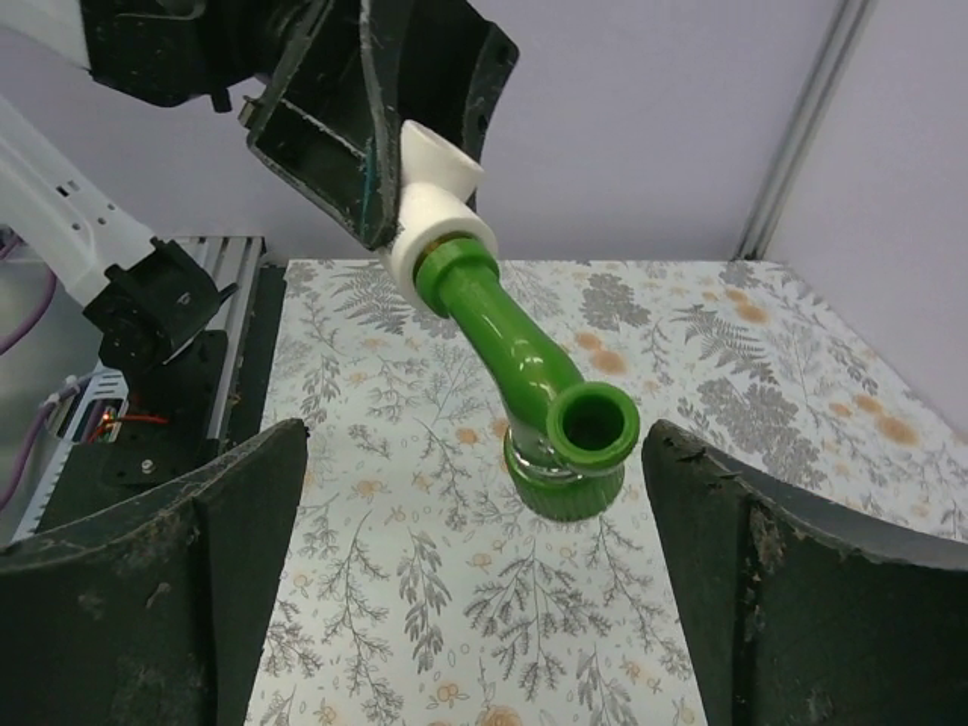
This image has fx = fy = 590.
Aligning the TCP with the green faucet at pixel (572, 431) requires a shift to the right.
